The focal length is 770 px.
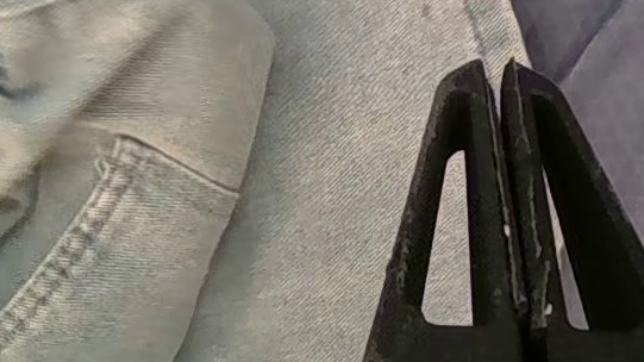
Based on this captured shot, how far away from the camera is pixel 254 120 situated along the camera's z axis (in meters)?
0.28

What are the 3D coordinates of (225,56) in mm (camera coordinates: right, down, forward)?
(-31, -42, 255)

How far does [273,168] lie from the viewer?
30.9 cm

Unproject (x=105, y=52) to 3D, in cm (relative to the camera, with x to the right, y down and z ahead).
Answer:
(-6.5, -4.0, 23.8)

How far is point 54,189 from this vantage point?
0.858 ft

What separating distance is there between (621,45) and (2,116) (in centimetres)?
20.9

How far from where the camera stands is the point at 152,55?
24.0 cm

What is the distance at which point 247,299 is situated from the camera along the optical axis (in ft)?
1.07

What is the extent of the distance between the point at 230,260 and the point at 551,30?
0.16 m

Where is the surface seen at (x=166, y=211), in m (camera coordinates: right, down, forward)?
(-0.050, 0.009, 0.261)

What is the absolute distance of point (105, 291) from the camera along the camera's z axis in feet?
0.86

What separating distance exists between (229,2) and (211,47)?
0.058 feet

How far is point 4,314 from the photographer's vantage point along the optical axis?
254 millimetres

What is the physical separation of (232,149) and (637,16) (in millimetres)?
153

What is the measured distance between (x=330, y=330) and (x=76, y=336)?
93 millimetres

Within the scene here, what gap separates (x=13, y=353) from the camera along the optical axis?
0.850 feet

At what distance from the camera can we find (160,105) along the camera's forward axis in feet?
0.81
